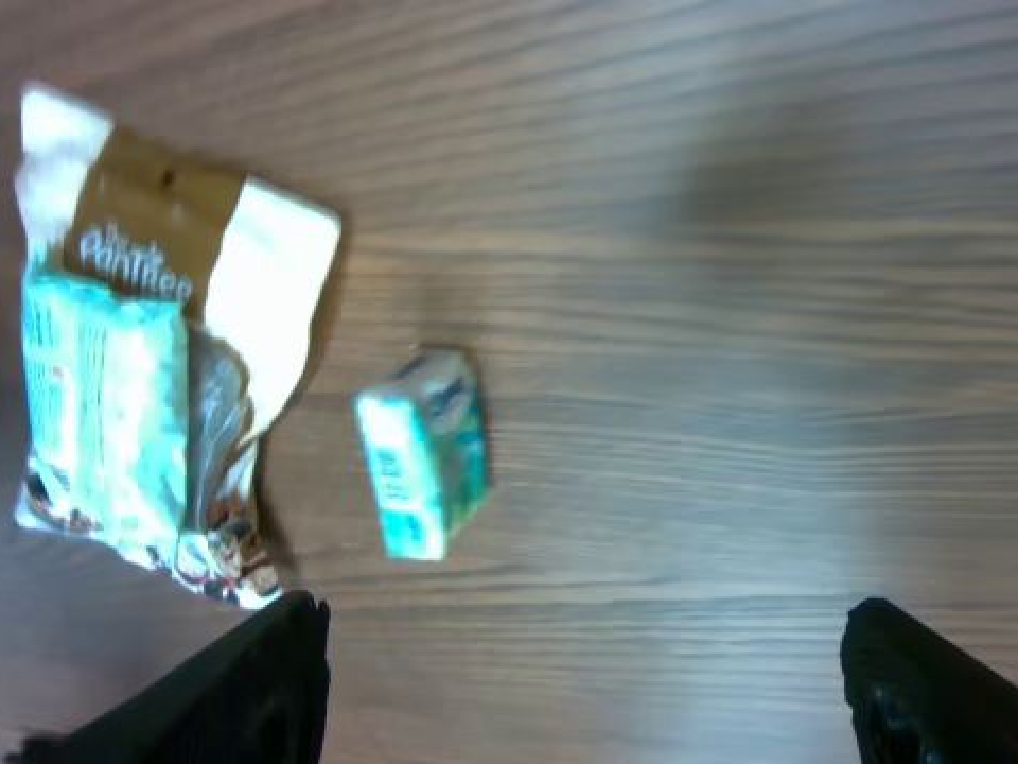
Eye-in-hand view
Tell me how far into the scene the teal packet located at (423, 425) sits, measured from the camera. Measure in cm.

25.9 centimetres

